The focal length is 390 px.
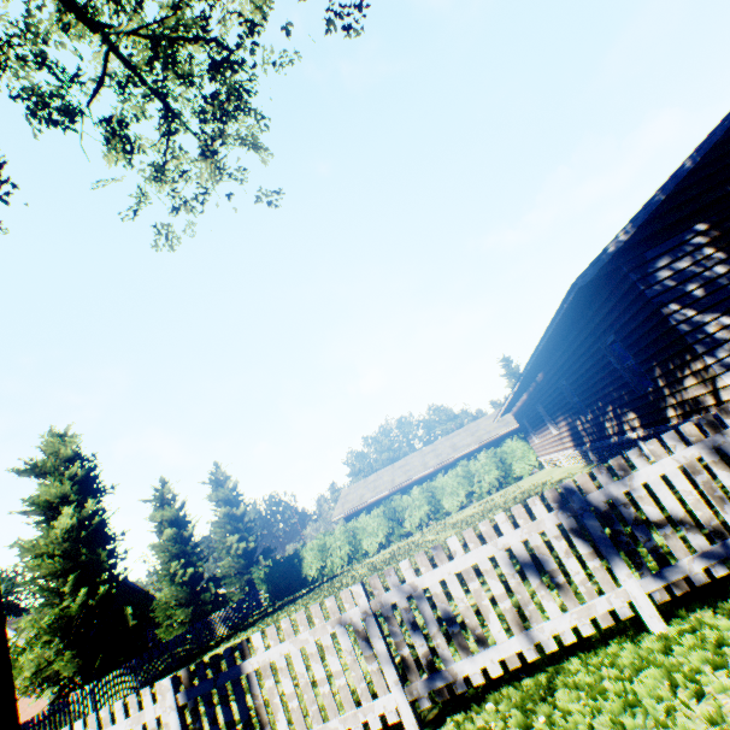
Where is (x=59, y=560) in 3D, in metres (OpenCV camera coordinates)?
(-14.84, 9.50, 18.77)

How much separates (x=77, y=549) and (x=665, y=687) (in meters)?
23.7

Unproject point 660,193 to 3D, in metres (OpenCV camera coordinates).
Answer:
(6.17, -3.58, 8.04)

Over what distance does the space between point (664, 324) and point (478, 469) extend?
21532 mm

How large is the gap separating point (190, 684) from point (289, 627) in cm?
134

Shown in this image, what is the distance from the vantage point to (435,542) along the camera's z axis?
1703 centimetres

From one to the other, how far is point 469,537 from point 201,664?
337cm

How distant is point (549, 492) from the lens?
4.08 m

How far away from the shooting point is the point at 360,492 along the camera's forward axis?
3435 cm

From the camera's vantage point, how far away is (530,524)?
401cm

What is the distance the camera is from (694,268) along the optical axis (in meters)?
7.99

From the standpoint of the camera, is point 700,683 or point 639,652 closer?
point 700,683

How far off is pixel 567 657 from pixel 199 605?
27153mm

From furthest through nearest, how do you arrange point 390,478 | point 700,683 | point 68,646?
point 390,478, point 68,646, point 700,683

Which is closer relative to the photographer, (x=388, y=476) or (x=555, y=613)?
(x=555, y=613)

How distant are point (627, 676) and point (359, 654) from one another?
5.72 metres

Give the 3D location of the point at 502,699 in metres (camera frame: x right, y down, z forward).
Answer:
(1.30, 3.15, 3.72)

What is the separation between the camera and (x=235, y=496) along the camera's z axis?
34599 millimetres

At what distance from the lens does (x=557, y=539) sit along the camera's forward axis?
396cm

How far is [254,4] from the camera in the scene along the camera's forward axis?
11.7 m

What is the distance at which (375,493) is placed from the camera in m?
31.9

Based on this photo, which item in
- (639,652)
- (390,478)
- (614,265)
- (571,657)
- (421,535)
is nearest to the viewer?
(639,652)

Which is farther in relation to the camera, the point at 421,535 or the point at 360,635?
the point at 421,535
